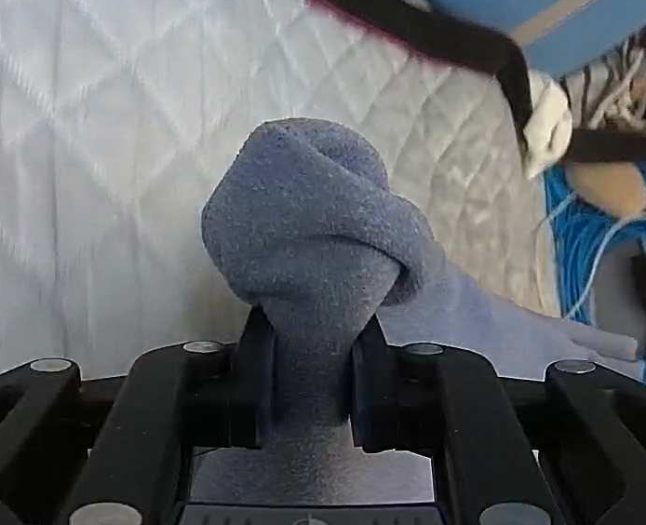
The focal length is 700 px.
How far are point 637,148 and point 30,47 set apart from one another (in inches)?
31.99

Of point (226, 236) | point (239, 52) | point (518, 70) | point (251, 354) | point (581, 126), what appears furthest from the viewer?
point (581, 126)

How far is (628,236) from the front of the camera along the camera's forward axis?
0.88 metres

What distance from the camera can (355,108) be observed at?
1.462 ft

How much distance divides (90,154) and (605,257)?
0.81 m

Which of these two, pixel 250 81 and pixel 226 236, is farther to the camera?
pixel 250 81

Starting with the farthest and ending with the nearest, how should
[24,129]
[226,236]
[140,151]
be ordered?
[140,151]
[24,129]
[226,236]

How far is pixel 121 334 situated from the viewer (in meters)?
0.22

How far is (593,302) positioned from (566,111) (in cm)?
28.1

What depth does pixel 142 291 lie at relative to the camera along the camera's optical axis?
0.774ft

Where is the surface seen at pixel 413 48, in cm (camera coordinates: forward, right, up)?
(54.0, 7.4, 17.1)

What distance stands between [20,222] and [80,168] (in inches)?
1.32

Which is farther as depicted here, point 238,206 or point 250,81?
point 250,81

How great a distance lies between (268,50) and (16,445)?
0.983ft

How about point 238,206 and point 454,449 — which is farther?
point 238,206

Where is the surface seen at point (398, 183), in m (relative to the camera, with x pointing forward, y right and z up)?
(0.480, 0.053, 0.054)

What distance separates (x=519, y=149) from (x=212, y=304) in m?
0.54

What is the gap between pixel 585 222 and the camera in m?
0.86

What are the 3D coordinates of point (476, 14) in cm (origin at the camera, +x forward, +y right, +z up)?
(62.7, 15.0, 23.6)

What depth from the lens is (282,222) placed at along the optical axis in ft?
0.43

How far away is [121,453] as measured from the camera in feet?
0.25

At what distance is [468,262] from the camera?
55.2 cm

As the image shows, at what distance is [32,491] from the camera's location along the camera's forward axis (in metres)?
0.08
